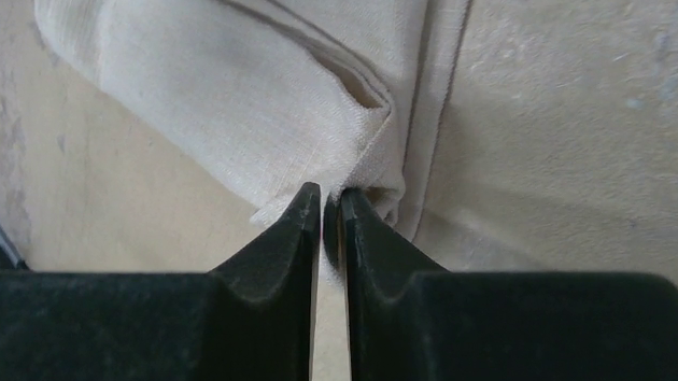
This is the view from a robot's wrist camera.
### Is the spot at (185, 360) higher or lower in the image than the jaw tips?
lower

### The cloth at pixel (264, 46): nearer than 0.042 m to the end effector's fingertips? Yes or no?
no

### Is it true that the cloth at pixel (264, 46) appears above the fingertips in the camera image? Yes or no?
yes

